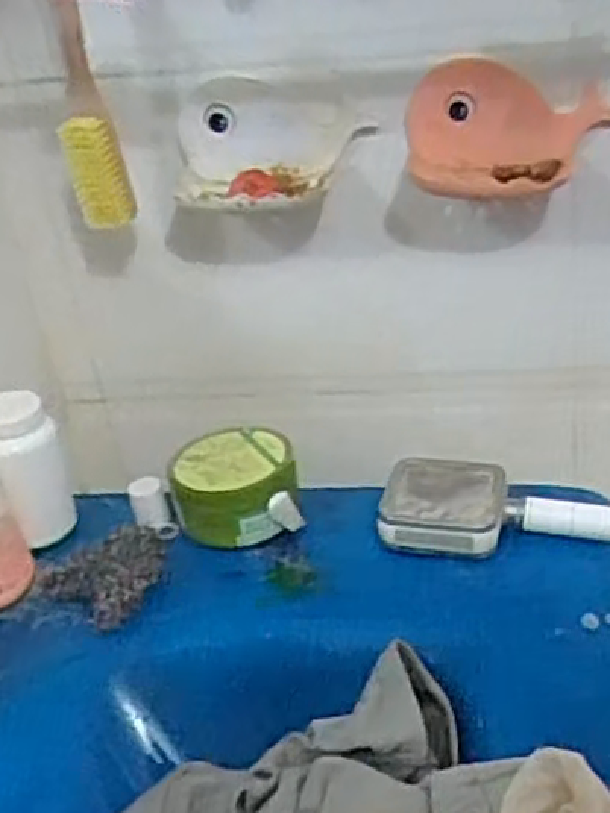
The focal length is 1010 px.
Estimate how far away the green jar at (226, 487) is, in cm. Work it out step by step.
Edge pixels: (167, 487), (298, 487)
True span ~ 10.8 cm
Apparent span = 298 - 167 = 131 px
Distance from the camera = focal length * true span / apparent span = 1010 * 10.8 / 131 = 83.3 cm
